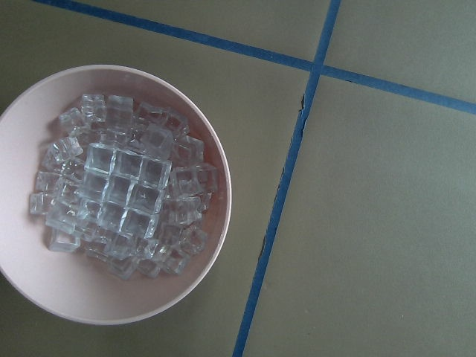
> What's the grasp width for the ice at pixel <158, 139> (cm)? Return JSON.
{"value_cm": 2.7}
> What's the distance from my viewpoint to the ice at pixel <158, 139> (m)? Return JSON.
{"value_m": 0.307}
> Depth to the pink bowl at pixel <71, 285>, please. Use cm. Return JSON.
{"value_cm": 30.4}
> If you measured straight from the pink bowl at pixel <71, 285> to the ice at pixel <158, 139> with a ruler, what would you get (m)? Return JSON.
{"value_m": 0.150}
